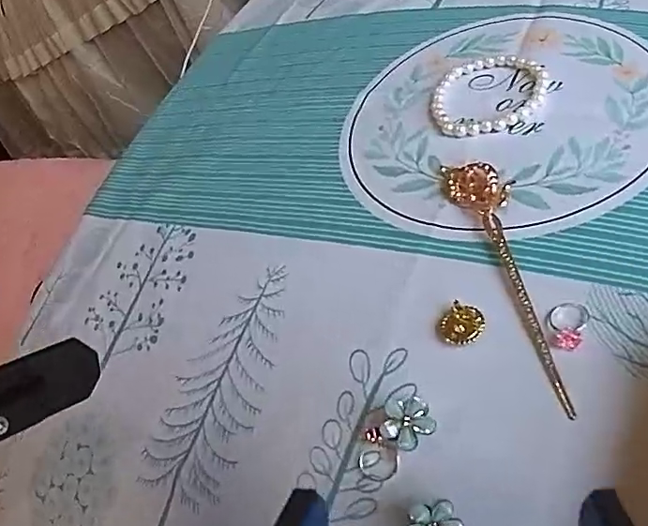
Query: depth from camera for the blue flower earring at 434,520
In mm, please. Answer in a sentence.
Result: From the lens, the blue flower earring at 434,520 is about 195 millimetres away.
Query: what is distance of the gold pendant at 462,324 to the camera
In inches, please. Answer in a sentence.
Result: The camera is separated from the gold pendant at 462,324 by 9.3 inches.
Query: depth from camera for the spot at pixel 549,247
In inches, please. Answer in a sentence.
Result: The spot at pixel 549,247 has a depth from the camera of 9.6 inches.
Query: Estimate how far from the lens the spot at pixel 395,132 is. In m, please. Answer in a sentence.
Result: In camera coordinates, the spot at pixel 395,132 has a depth of 0.337 metres.
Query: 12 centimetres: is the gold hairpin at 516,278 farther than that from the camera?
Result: Yes
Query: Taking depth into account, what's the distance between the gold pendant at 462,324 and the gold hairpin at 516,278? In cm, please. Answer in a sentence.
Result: The gold hairpin at 516,278 lies at a distance from the gold pendant at 462,324 of about 3.0 centimetres.
